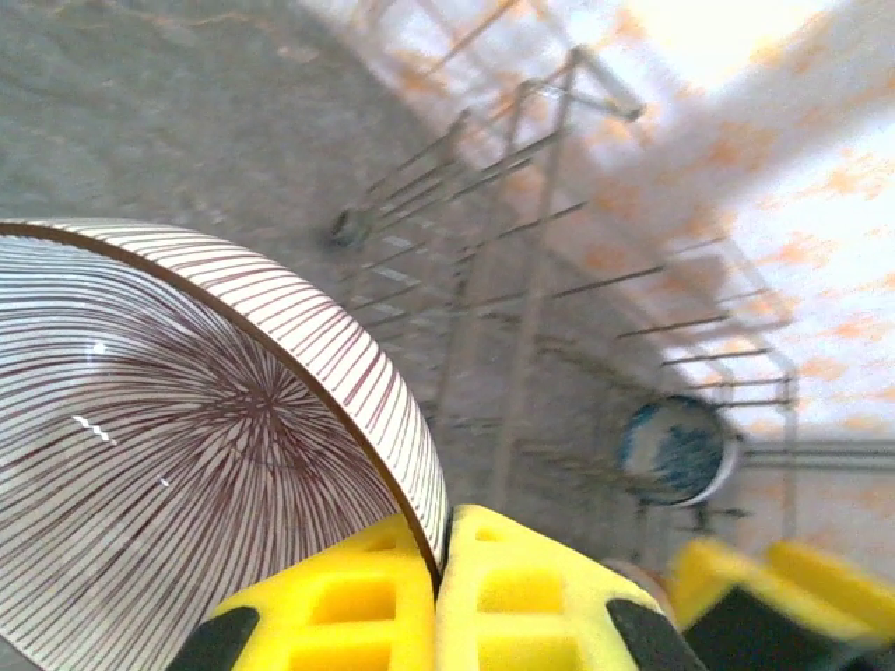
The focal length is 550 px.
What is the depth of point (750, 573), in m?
0.198
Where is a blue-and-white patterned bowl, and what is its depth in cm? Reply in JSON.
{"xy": [678, 448], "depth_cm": 58.6}
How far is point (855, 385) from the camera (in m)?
0.671
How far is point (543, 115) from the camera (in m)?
0.498
